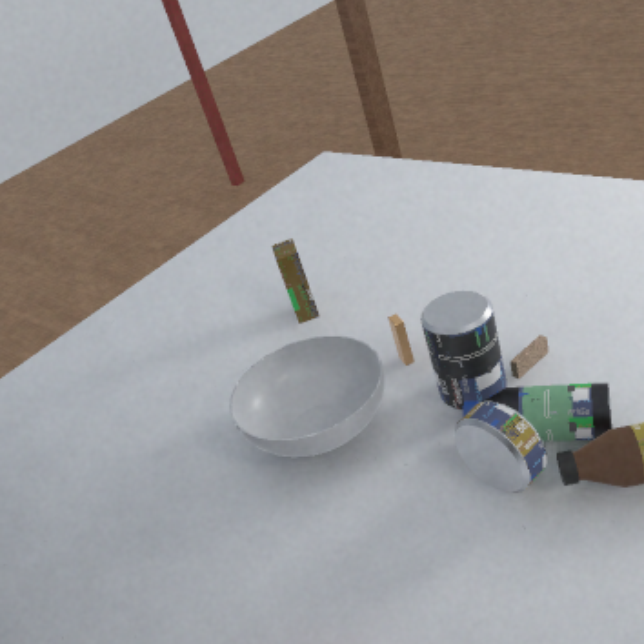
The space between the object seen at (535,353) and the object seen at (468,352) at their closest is 0.3 in.
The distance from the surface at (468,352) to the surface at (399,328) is 5.1 in.
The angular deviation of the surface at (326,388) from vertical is 57°.
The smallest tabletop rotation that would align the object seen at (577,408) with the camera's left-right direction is 15°.
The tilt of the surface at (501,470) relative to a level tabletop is 90°.
